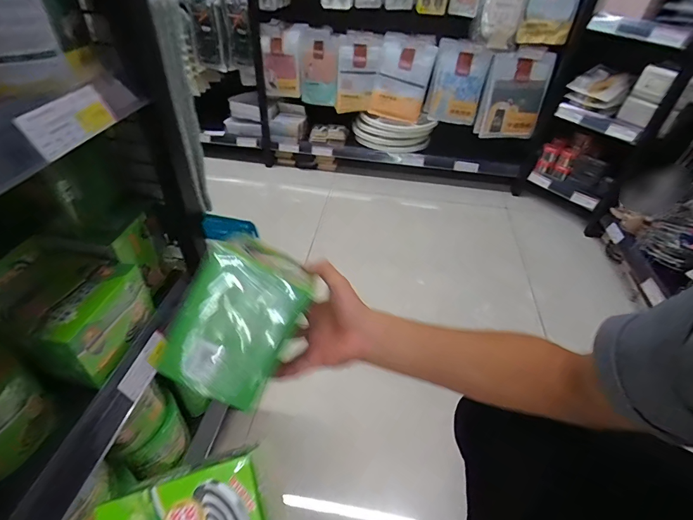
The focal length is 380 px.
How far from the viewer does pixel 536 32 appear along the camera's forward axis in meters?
1.260

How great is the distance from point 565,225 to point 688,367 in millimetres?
1433

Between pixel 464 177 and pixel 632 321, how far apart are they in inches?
57.60

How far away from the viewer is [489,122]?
153.3 centimetres

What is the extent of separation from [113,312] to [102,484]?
0.275m

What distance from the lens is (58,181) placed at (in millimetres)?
453

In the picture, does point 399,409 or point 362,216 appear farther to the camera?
point 362,216

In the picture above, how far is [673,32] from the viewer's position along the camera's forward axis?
1.059 meters

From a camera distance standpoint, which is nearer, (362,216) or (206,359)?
(206,359)

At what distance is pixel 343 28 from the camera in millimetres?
1366

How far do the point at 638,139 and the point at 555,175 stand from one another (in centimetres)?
29.2

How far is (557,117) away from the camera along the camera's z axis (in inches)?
57.06

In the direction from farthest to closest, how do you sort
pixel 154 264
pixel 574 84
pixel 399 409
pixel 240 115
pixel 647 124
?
1. pixel 240 115
2. pixel 574 84
3. pixel 647 124
4. pixel 399 409
5. pixel 154 264

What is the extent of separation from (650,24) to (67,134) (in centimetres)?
137.6

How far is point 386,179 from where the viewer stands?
171.5 centimetres

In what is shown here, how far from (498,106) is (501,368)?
134.1 cm

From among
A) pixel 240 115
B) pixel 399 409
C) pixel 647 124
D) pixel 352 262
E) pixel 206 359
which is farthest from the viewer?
pixel 352 262

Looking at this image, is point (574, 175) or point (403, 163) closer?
point (574, 175)

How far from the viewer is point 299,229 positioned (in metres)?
2.195

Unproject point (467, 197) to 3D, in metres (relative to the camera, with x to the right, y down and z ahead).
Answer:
(0.544, -0.280, 1.684)

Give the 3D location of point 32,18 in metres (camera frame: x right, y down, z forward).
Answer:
(-0.277, -0.213, 0.332)

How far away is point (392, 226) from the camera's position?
5.951 ft

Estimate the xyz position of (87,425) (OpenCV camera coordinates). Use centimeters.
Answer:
(-30.2, 19.3, 43.7)
